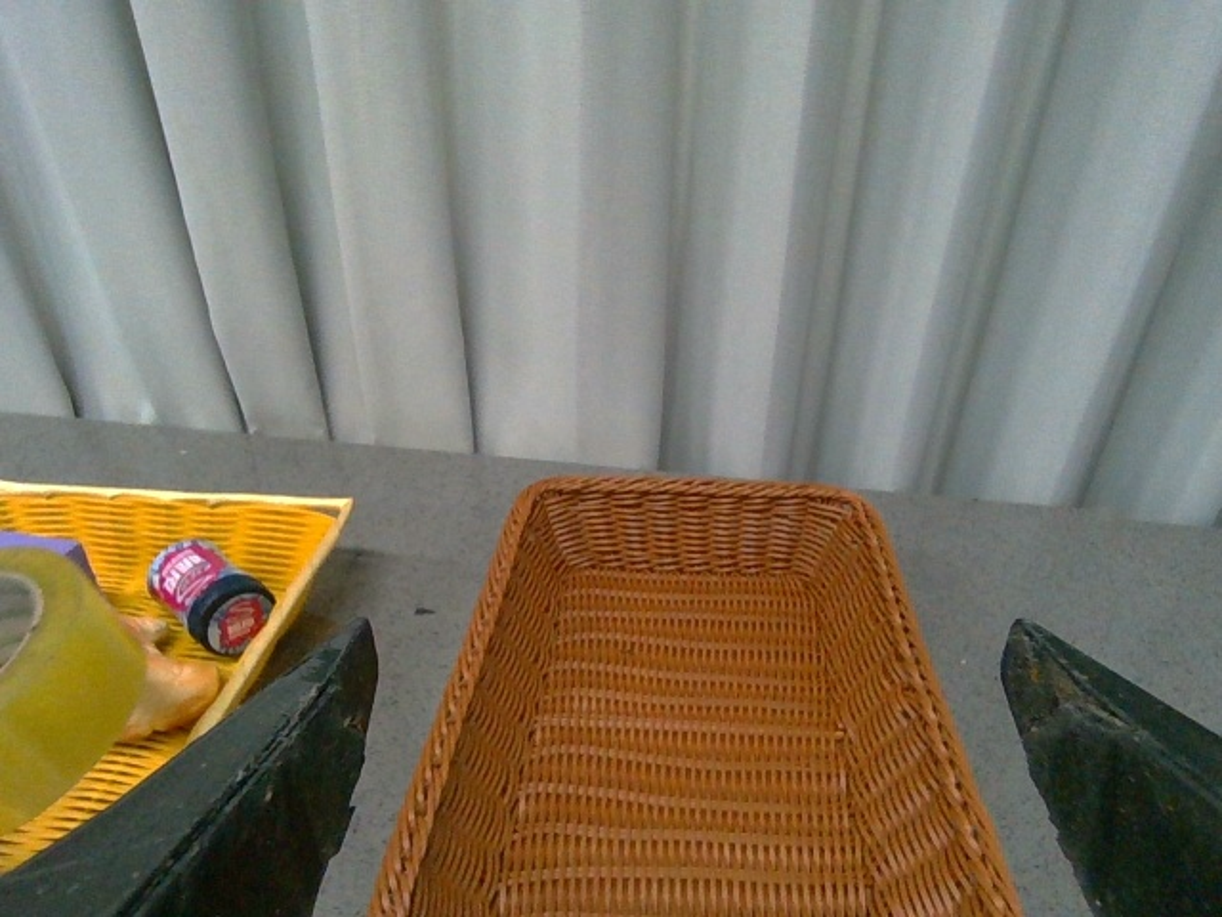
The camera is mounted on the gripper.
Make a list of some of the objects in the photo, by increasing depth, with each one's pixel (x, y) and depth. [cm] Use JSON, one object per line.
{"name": "beige plastic figurine", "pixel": [176, 692], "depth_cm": 40.8}
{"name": "brown wicker basket", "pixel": [661, 696], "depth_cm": 43.9}
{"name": "dark red can", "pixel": [222, 606], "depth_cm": 44.3}
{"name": "purple box", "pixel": [73, 551], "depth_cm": 46.4}
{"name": "yellow basket", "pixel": [283, 541], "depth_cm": 51.9}
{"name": "white curtain", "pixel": [953, 247], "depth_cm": 55.2}

